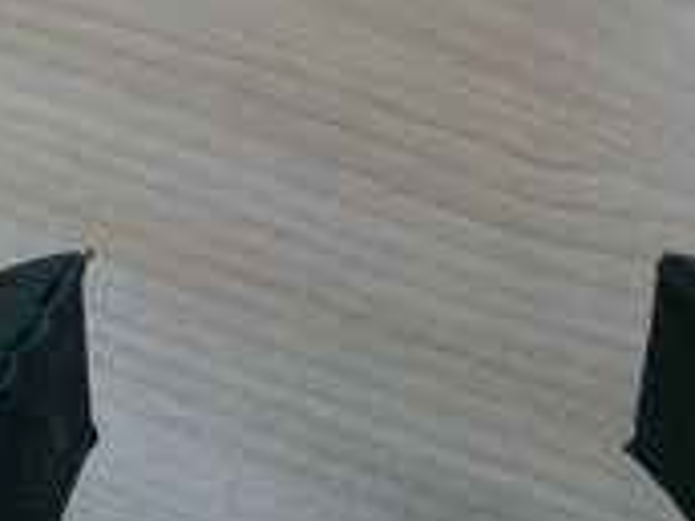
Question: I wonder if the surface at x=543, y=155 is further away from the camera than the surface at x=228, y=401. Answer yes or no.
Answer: Yes

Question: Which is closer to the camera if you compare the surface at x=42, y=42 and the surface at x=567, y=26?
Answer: surface at x=42, y=42

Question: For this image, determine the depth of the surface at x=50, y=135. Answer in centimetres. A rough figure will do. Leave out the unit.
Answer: 16

